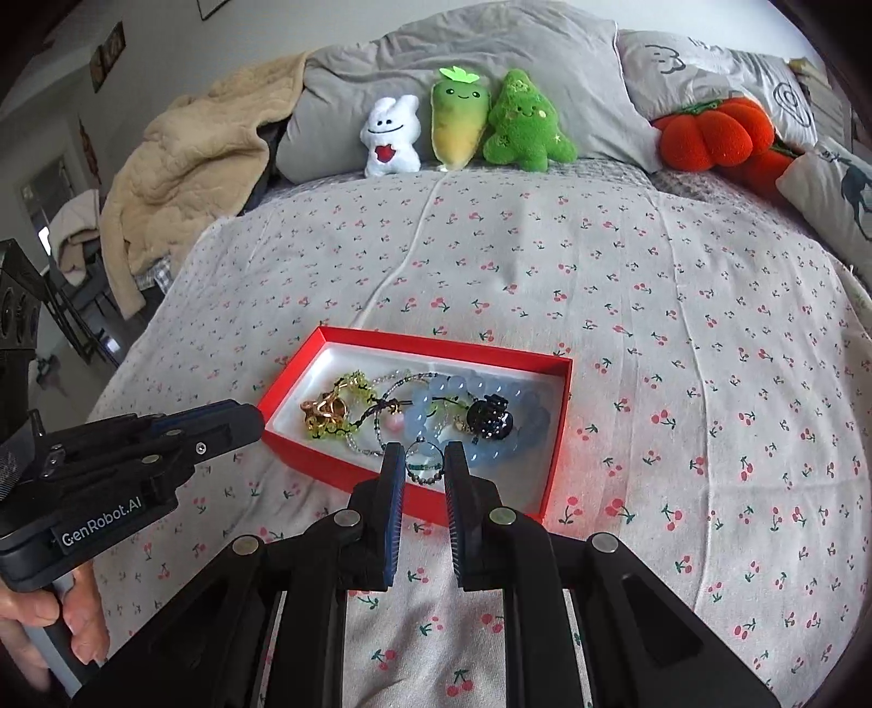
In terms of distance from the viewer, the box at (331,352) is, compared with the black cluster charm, farther.
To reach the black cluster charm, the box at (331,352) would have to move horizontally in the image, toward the right.
